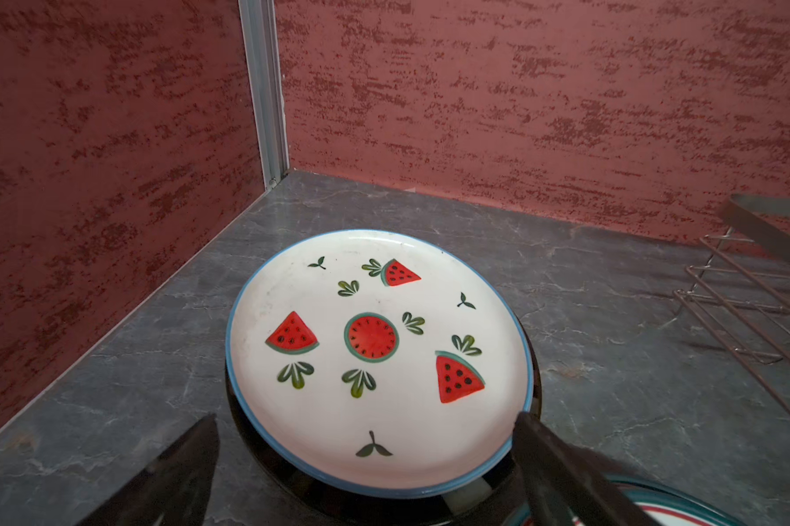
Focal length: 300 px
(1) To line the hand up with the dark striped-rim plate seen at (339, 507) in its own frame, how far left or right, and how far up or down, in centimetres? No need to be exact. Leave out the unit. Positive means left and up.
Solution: (1, -8)
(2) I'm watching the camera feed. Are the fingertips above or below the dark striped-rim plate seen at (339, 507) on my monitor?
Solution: above
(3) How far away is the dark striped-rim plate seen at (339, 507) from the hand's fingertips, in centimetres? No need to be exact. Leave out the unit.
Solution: 8
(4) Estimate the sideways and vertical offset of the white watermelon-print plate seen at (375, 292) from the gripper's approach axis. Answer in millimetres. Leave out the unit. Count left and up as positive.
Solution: (-12, -46)
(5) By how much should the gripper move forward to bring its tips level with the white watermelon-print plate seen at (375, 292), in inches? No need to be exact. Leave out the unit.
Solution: 6
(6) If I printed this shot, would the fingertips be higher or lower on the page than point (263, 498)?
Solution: higher
